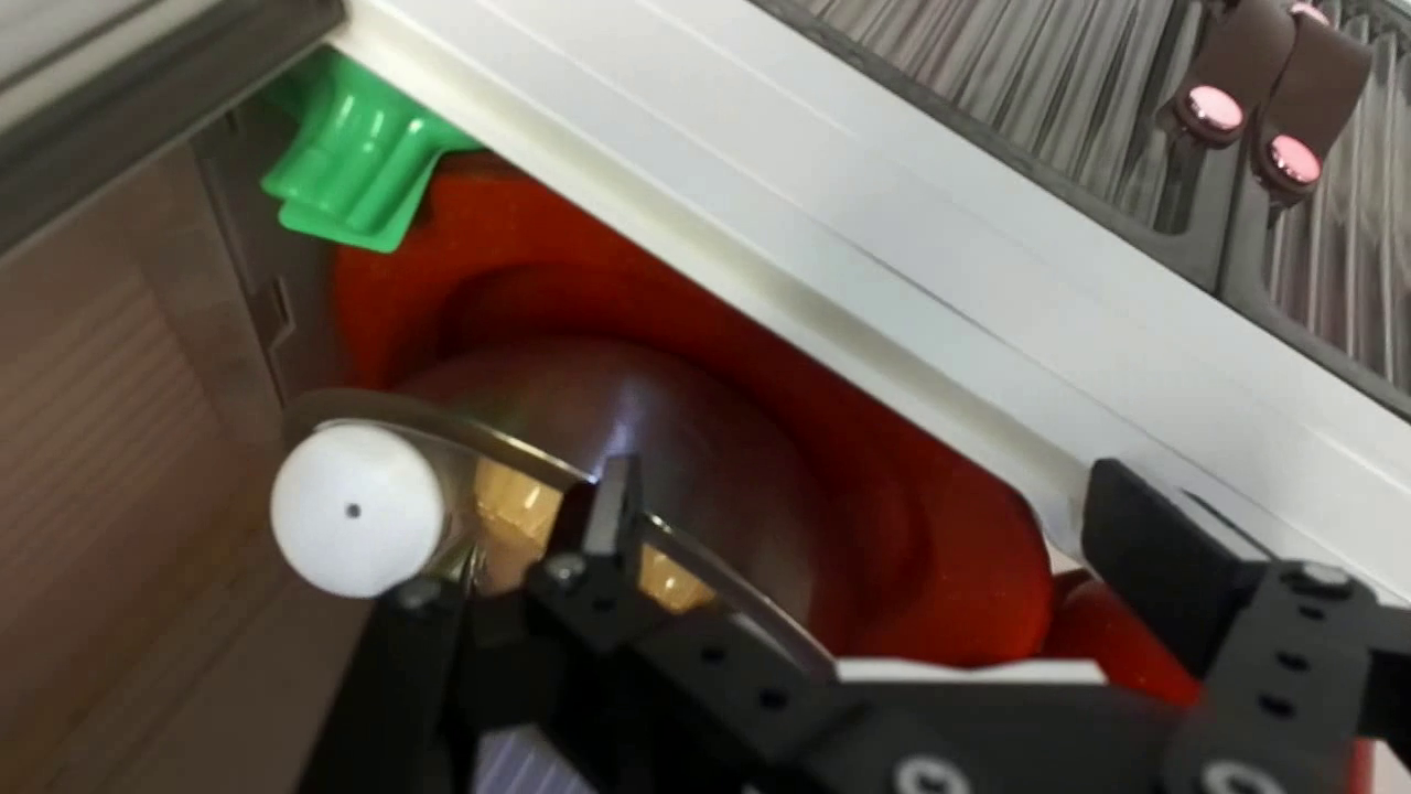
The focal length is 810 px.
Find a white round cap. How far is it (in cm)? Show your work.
Position in the image: (355, 500)
Edge pixels: (296, 570), (417, 450)
Size in the image = √((417 - 296)² + (570 - 450)²) = 170 px
Actual size ≈ 4.6 cm
Distance = focal length · actual size / size in the image = 810 · 4.6 / 170 = 21.9 cm
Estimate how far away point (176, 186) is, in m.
0.20
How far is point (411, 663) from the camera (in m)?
0.10
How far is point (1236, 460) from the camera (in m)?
0.16
